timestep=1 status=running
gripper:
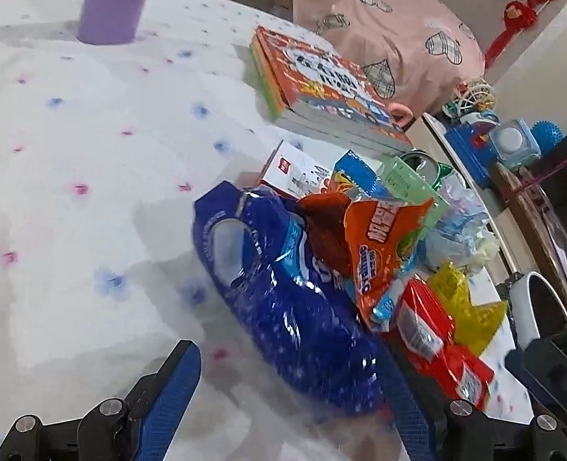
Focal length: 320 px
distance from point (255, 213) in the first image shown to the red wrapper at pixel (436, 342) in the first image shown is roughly 9.5 cm
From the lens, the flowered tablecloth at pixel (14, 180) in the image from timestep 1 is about 12.5 cm away.
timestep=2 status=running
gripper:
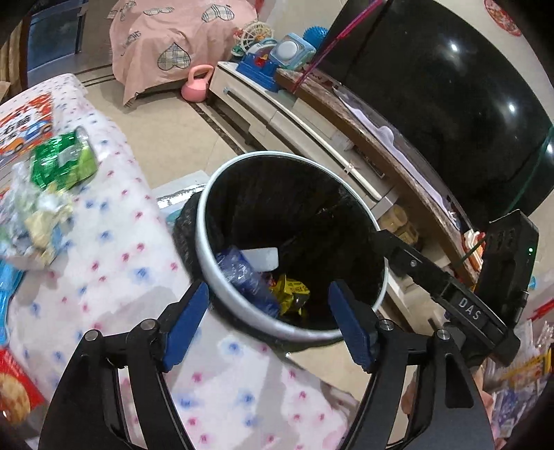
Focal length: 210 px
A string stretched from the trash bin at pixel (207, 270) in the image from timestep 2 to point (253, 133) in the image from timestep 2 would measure 100.6 cm.
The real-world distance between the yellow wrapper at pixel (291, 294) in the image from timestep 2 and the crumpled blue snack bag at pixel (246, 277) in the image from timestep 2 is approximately 9.0 cm.
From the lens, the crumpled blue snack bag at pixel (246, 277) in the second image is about 23.1 cm away.
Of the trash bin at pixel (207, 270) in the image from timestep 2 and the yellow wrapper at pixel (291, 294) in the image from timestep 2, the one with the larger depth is the yellow wrapper.
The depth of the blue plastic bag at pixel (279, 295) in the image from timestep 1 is 11.5 cm.
